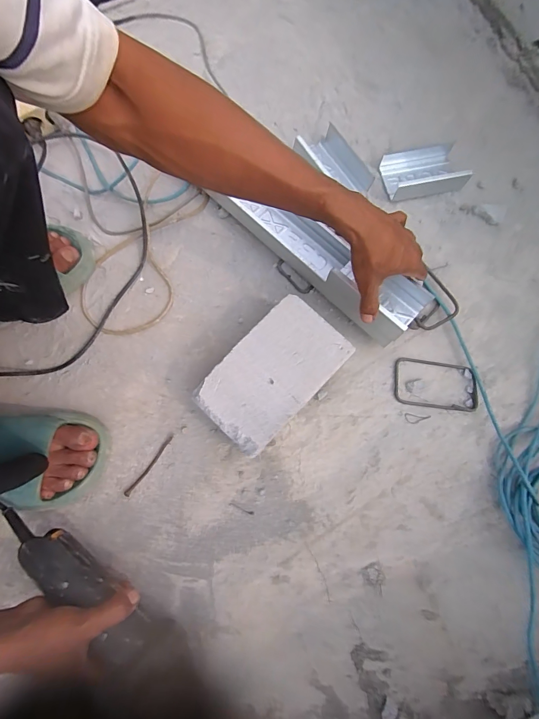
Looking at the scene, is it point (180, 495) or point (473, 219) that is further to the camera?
point (473, 219)

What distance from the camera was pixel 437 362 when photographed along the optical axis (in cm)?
52.9

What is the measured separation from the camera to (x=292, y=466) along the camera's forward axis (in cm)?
48.7

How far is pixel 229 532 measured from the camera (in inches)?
18.26

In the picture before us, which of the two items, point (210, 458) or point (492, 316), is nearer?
point (210, 458)

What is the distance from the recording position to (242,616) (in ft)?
1.44

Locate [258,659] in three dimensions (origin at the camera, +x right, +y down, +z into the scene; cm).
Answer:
(-1.4, 37.0, 42.5)

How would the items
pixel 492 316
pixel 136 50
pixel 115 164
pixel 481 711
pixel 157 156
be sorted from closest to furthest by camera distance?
1. pixel 136 50
2. pixel 157 156
3. pixel 481 711
4. pixel 492 316
5. pixel 115 164

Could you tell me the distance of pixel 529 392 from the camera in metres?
0.52

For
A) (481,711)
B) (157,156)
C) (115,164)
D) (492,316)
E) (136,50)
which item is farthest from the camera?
(115,164)

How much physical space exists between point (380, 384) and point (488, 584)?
11.50 inches

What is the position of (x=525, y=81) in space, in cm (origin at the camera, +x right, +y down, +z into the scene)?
(49.1, -53.2, 66.0)

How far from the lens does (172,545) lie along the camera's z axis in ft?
1.51

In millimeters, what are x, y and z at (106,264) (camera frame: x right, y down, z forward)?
(-265, -155, 560)

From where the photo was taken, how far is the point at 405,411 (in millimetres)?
510

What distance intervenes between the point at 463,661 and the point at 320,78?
97.8 centimetres

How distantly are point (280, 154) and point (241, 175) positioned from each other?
0.130 feet

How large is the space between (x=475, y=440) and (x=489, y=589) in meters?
0.19

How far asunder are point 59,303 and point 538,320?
722 millimetres

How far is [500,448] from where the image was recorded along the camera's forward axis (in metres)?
0.48

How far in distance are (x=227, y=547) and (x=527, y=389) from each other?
19.39 inches

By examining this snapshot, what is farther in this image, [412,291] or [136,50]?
[412,291]

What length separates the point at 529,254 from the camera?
1.884 ft
